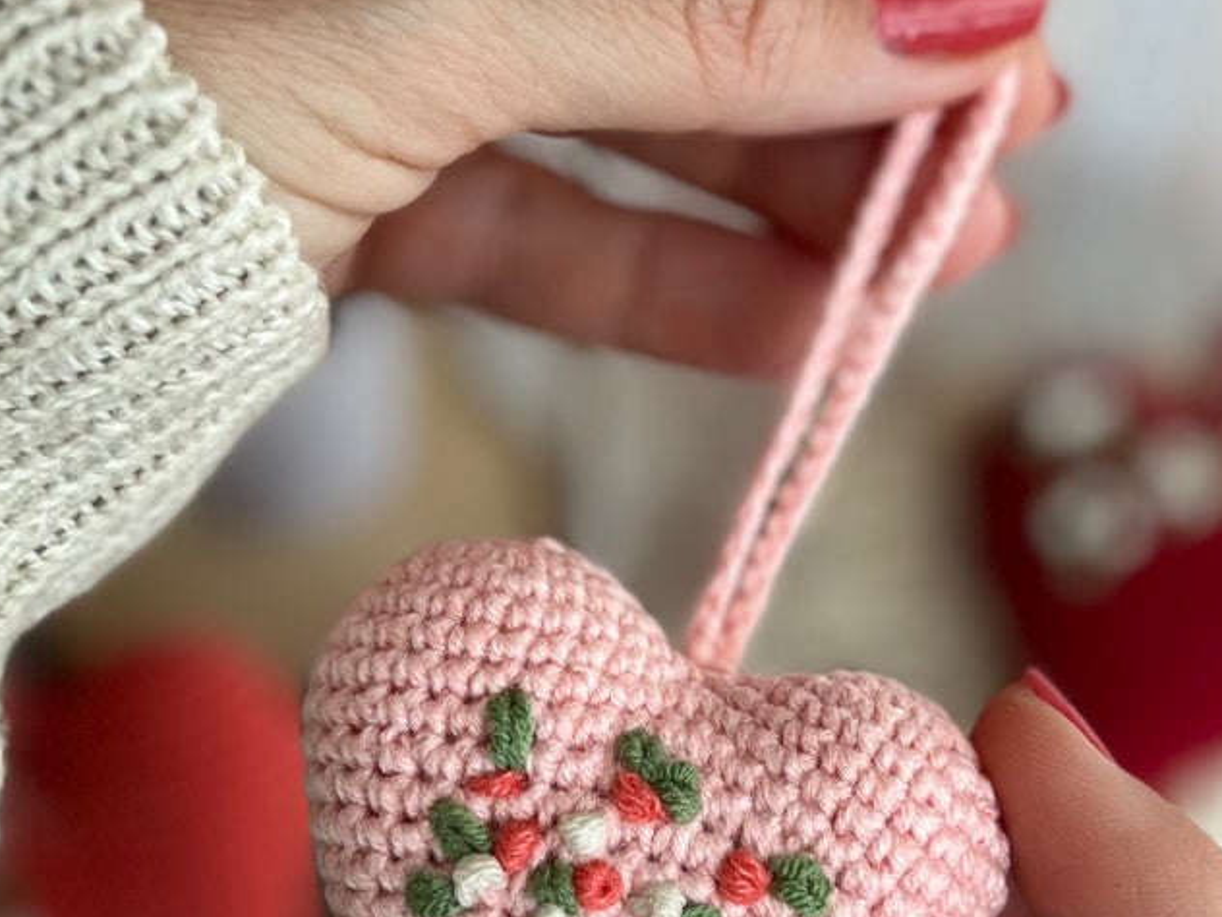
What's the distance between the pink hanging cord @ column 851, row 345 and the red crochet heart in background @ column 155, row 867? Roughly is fine.
=> Estimated: 13 centimeters.
Need depth of the pink hanging cord @ column 851, row 345 from the camera. Roughly is fine.
=> Looks like 40 centimeters.
